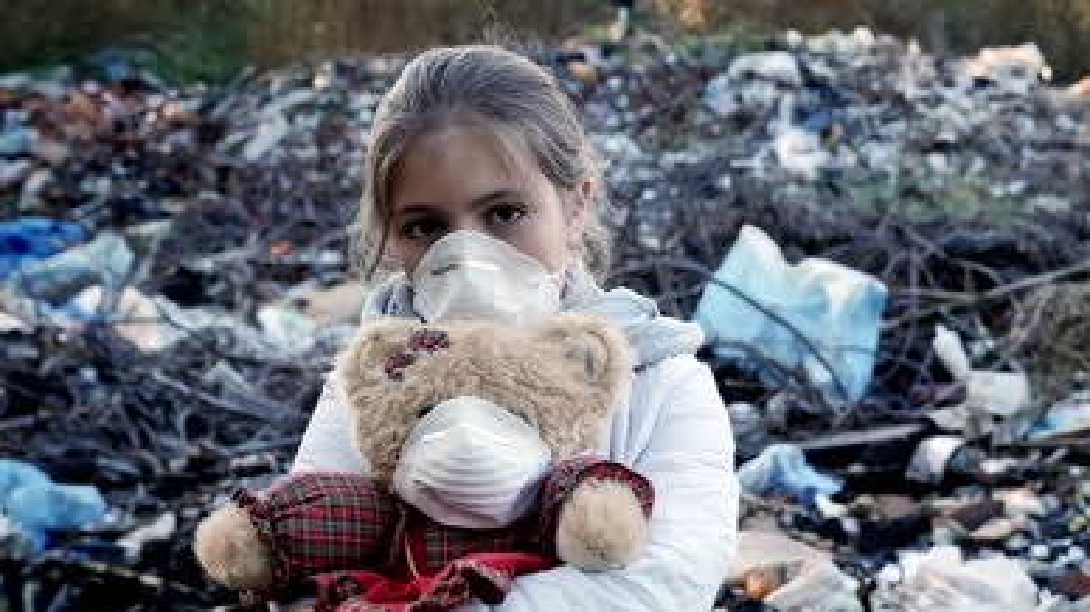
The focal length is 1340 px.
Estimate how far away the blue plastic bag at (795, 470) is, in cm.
349.4
